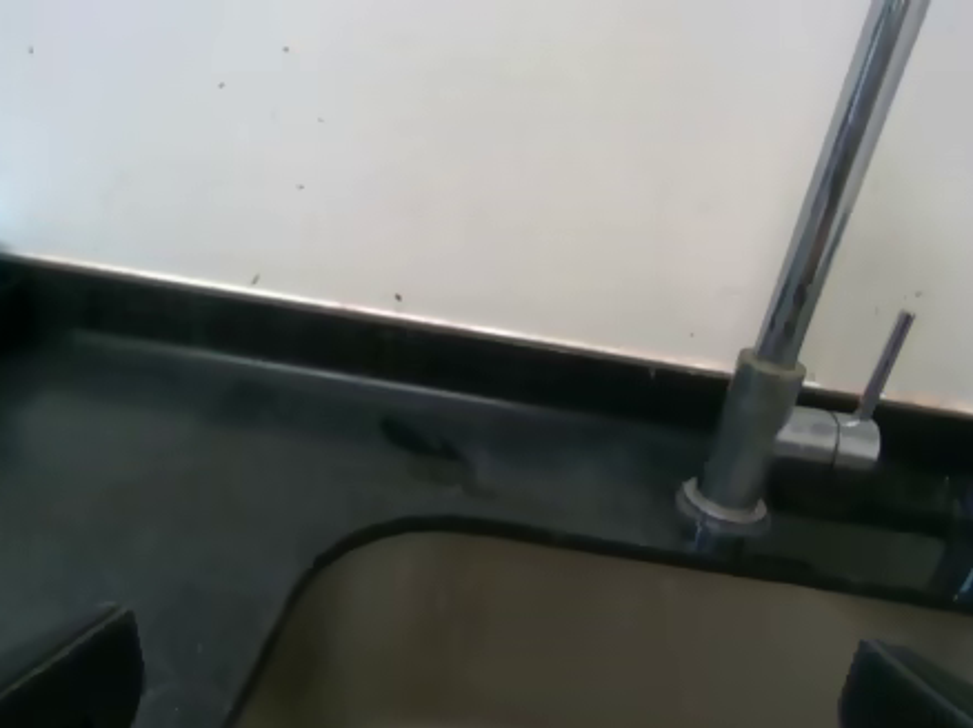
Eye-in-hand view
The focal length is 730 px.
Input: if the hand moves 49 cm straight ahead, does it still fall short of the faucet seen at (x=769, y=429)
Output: No
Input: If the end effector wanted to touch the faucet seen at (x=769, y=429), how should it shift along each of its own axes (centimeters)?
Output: 14.5 cm to the right / 12.2 cm down / 27.5 cm forward
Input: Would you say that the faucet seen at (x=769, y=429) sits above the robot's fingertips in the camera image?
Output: Yes
